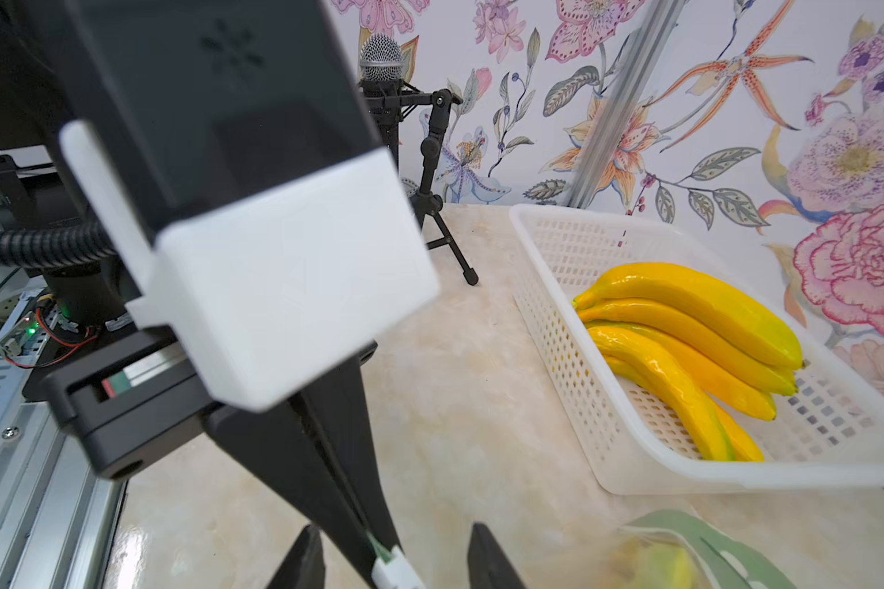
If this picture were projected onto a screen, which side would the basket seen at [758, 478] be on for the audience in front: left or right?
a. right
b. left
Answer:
a. right
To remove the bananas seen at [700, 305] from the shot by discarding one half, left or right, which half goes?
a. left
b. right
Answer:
b. right
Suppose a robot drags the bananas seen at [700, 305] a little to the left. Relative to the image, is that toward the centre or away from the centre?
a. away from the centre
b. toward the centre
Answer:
b. toward the centre
